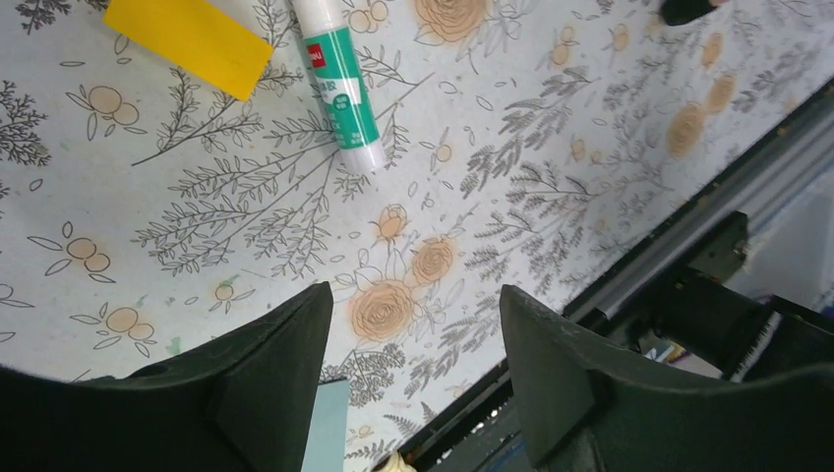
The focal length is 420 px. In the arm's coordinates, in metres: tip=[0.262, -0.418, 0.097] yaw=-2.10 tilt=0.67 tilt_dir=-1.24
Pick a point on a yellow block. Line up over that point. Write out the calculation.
Yellow block: pixel (186, 39)
Going straight down, the gripper lands at: (340, 222)
Error right in the image ≈ -0.057 m
Error up in the image ≈ 0.083 m
Image right, in the arm's axes = (cos(yaw), sin(yaw)) = (cos(-2.10), sin(-2.10)) = (-0.505, -0.863)
Image up, in the arm's axes = (-sin(yaw), cos(yaw)) = (0.863, -0.505)
Move = error right × image right + error up × image up = -0.057 × (-0.505, -0.863) + 0.083 × (0.863, -0.505) = (0.100, 0.007) m
New position = tip + move = (0.262, -0.418) + (0.100, 0.007) = (0.362, -0.411) m
Distance to move = √(0.100² + 0.007²) = 0.100 m
Lined up to begin with (within 0.02 m)? 0.100 ≥ 0.02, so no
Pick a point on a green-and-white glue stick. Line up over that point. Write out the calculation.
Green-and-white glue stick: pixel (339, 83)
Going straight down, the gripper lands at: (340, 222)
Error right in the image ≈ -0.003 m
Error up in the image ≈ 0.068 m
Image right, in the arm's axes = (cos(yaw), sin(yaw)) = (cos(-2.10), sin(-2.10)) = (-0.505, -0.863)
Image up, in the arm's axes = (-sin(yaw), cos(yaw)) = (0.863, -0.505)
Move = error right × image right + error up × image up = -0.003 × (-0.505, -0.863) + 0.068 × (0.863, -0.505) = (0.060, -0.032) m
New position = tip + move = (0.262, -0.418) + (0.060, -0.032) = (0.322, -0.450) m
Distance to move = √(0.060² + (-0.032)²) = 0.068 m
Lined up to begin with (within 0.02 m)? 0.068 ≥ 0.02, so no
